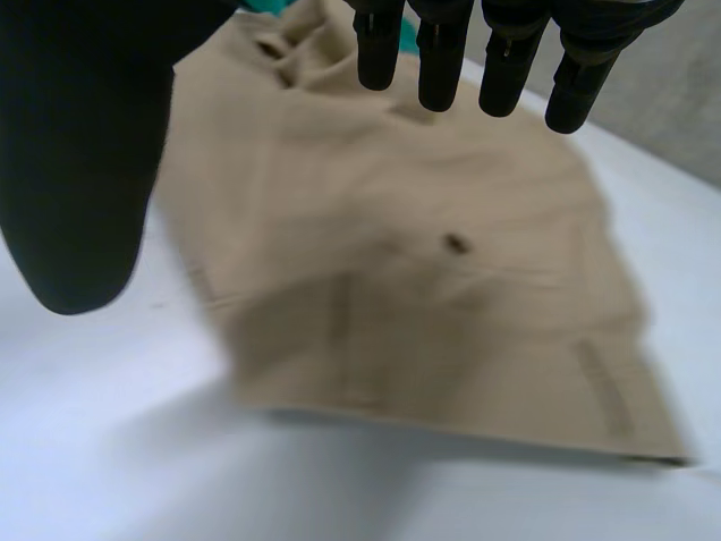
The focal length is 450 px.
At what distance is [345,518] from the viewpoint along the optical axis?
168mm

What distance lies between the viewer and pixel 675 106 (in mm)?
590

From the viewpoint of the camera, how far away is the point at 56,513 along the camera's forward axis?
0.508 feet

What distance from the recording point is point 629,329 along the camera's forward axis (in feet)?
0.930

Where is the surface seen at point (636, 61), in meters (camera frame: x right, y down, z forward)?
(0.377, -0.285, 0.605)

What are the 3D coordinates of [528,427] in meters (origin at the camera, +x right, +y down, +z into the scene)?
(0.080, 0.074, 0.211)

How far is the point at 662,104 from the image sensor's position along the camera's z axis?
0.599 meters

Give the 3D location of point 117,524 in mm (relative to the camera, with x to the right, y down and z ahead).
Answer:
(-86, 89, 155)

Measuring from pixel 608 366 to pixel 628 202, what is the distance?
27.0 cm

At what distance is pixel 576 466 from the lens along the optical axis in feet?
0.651

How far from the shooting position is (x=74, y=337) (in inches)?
8.06

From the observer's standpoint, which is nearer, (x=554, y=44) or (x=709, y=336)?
(x=709, y=336)

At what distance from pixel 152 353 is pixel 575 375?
216 millimetres

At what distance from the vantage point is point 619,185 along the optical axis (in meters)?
0.487

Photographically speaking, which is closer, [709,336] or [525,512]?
[525,512]

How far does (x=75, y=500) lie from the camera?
6.24 inches

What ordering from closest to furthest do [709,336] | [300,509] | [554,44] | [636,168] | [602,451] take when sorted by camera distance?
[300,509]
[602,451]
[709,336]
[636,168]
[554,44]

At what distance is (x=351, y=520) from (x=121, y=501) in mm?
84

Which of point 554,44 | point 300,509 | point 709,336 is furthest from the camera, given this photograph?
point 554,44

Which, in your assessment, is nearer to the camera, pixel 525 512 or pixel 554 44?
pixel 525 512

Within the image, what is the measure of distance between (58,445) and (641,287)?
0.362 meters

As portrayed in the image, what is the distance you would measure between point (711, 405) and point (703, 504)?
73 mm

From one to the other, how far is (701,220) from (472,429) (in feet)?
1.402
